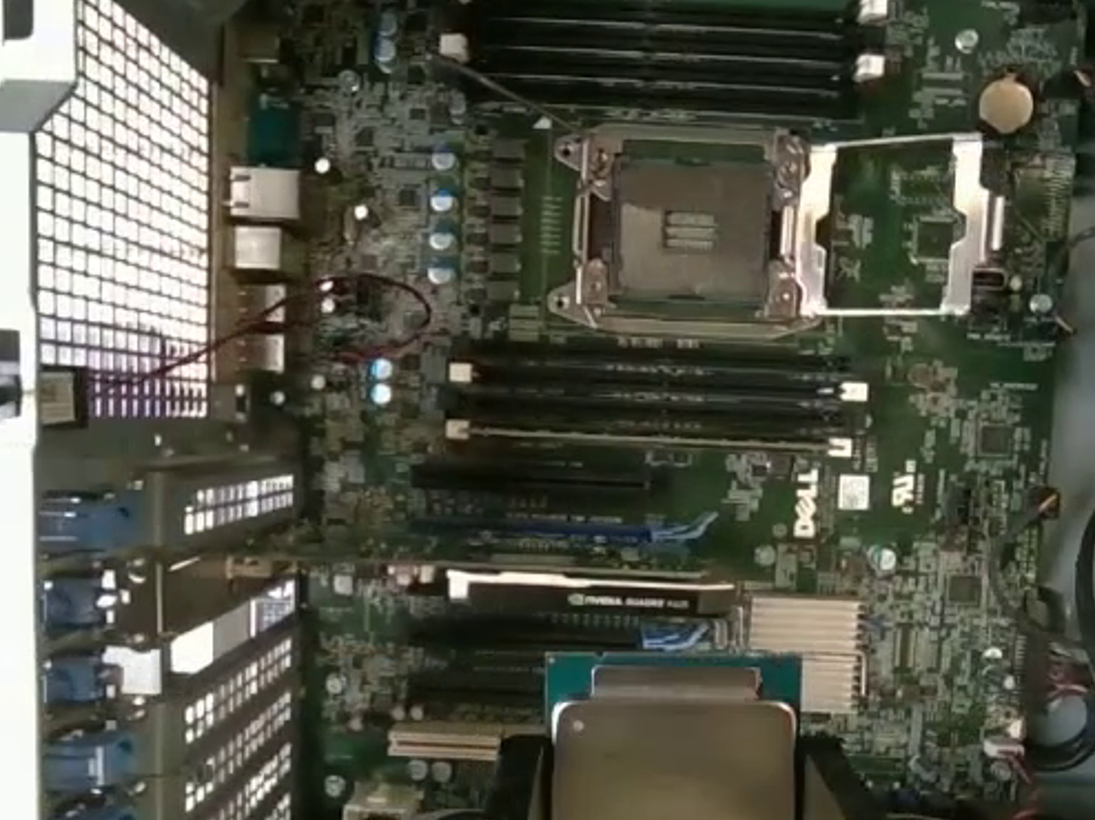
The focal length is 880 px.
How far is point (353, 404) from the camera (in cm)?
33.2
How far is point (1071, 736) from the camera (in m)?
0.349
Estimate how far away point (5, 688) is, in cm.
18.9
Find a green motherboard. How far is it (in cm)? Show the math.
Position in the image: (728, 240)
Opposite edges: (300, 387), (1051, 387)
Size in the image = 1051 - 300 = 751 px
Real size ~ 28.6 cm
Distance = focal length * real size / size in the image = 880 * 28.6 / 751 = 33.5 cm
